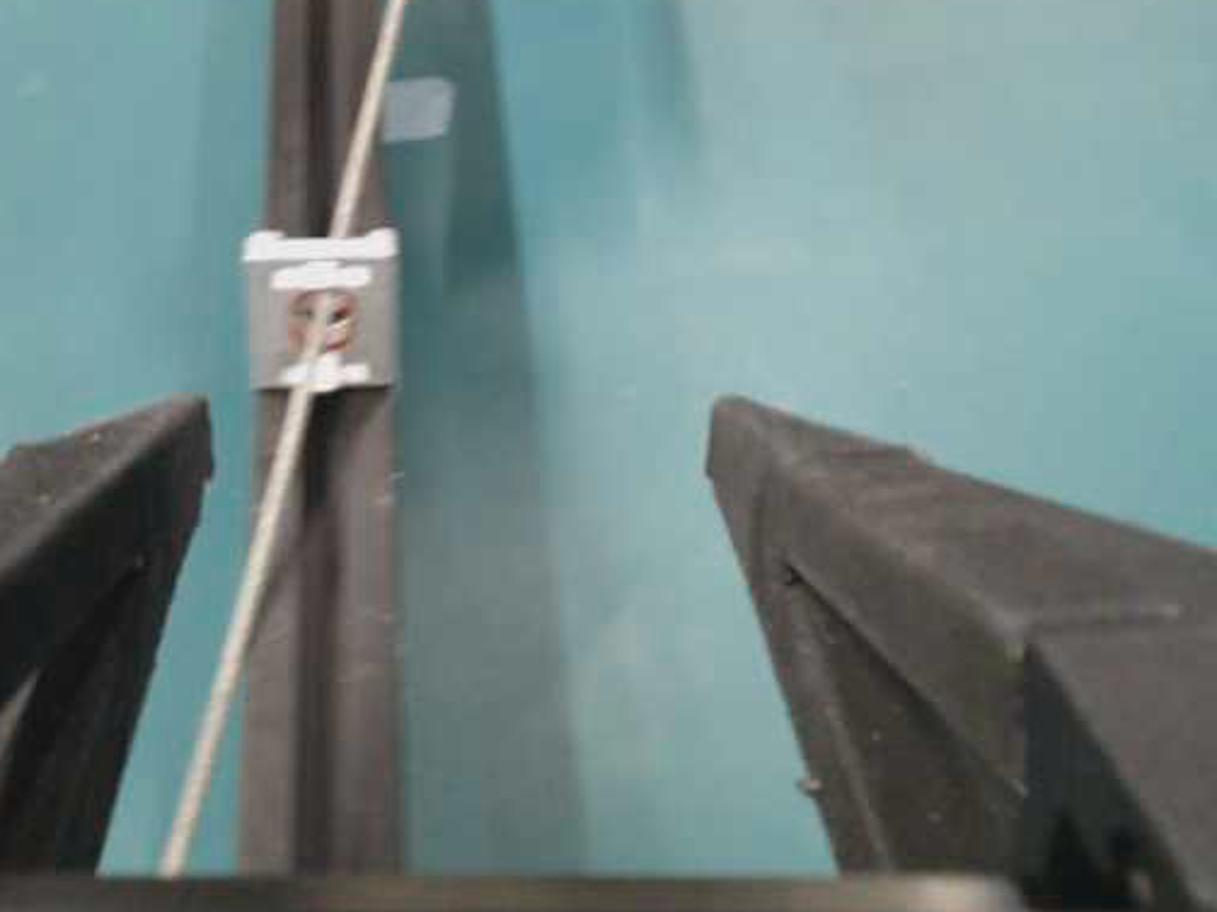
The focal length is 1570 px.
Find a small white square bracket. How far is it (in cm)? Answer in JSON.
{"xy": [289, 269], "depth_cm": 20.4}
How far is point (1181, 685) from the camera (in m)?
0.084
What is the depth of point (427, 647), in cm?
24.1
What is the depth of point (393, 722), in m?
0.191
